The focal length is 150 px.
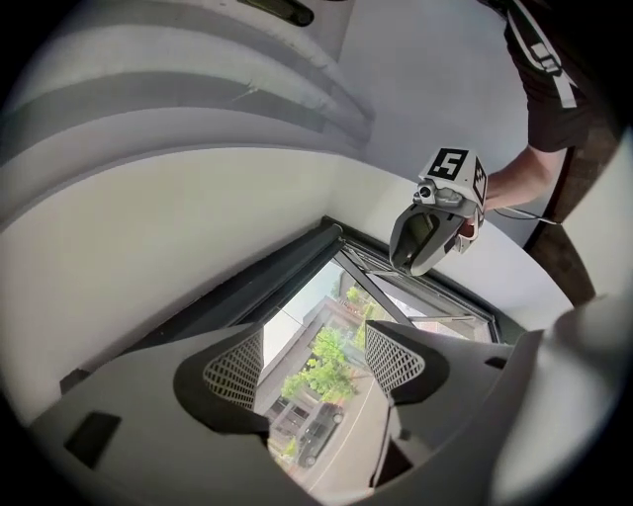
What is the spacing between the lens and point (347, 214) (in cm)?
59.9

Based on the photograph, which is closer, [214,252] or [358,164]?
[214,252]

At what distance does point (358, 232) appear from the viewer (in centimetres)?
60.2

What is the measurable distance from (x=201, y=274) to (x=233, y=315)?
102 millimetres

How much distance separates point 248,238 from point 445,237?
1.147ft

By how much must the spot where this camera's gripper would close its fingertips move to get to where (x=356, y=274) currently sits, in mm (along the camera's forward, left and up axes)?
(512, -167, -40)

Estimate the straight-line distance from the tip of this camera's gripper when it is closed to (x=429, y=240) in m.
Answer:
0.167

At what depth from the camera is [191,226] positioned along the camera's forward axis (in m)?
0.188

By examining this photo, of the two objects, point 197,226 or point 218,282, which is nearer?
point 197,226

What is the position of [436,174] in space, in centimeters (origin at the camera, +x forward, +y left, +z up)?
(16.5, -17.3, 11.2)

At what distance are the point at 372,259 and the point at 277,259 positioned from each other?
36.7 centimetres

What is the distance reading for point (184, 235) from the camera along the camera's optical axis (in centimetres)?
18.4

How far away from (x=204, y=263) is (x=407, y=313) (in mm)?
781

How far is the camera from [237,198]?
236mm

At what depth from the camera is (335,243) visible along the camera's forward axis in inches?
22.38

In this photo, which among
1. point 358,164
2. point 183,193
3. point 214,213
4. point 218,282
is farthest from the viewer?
point 358,164

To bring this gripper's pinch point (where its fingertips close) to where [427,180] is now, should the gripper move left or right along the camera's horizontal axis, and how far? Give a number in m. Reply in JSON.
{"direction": "right", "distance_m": 0.157}

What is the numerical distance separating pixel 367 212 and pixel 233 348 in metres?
0.576

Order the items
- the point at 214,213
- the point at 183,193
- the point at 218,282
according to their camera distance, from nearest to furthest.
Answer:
1. the point at 183,193
2. the point at 214,213
3. the point at 218,282

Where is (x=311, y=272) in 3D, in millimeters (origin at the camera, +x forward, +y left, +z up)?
(438, 14, -59)

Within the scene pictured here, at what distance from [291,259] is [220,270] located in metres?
0.188

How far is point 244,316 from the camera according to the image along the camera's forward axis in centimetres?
27.2

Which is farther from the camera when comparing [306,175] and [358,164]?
[358,164]

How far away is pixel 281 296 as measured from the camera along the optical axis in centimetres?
34.5

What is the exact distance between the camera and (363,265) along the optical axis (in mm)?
608

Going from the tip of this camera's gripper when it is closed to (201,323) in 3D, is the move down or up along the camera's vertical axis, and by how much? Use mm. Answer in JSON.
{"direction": "down", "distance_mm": 81}

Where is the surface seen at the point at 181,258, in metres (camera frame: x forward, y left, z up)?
(0.194, 0.217, -0.010)
